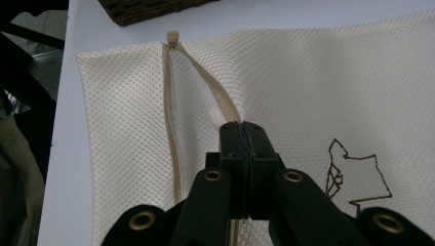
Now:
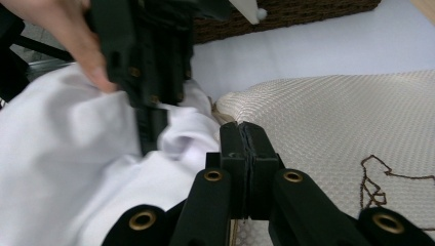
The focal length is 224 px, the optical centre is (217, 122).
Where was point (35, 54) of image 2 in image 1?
[38, 46]
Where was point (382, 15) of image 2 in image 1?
out of view
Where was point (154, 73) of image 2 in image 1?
moved
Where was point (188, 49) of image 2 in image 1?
moved
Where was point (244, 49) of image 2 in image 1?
[241, 10]
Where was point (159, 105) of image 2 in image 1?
moved
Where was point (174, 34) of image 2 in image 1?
out of view
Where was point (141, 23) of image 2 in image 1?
moved
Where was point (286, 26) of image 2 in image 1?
out of view
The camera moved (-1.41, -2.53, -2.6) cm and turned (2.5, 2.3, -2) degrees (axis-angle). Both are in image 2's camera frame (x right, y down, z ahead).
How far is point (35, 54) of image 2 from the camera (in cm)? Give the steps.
Match in image 1: (38, 46)
Lens distortion: small
Corrected for the turn = (38, 46) rotated by (-2.5, -2.3, 2) degrees = (28, 48)
Disparity in x = 28 − 35 = -7 px, too small to triangulate
Depth by eye ≈ 123.8 cm
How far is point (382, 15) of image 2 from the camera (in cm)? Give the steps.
Match in image 1: out of view, so can't triangulate
Depth by eye ≈ 31.7 cm
